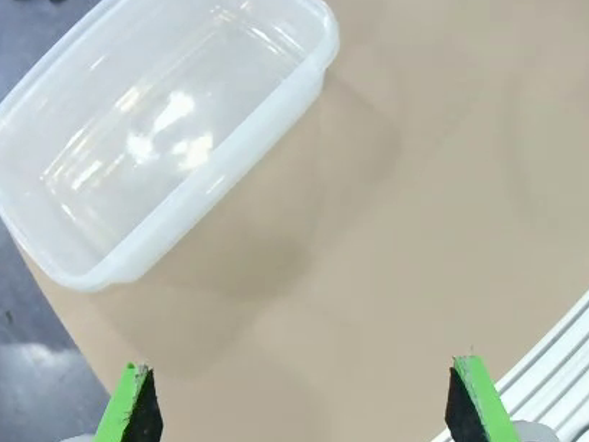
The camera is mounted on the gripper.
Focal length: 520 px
What's the camera's distance to the spot at 68,226?
A. 50.5 centimetres
B. 71.6 centimetres
C. 101.4 centimetres
D. 143.6 centimetres
=> A. 50.5 centimetres
what is distance of the spot at 118,364 to the camera
A. 95.9 centimetres
B. 48.8 centimetres
=> B. 48.8 centimetres
the camera and the spot at 95,159 less than 70 centimetres apart?
A. No
B. Yes
=> B. Yes
Could you check if the spot at 110,118 is closer to the camera than 20 centimetres?
A. No
B. Yes
=> A. No
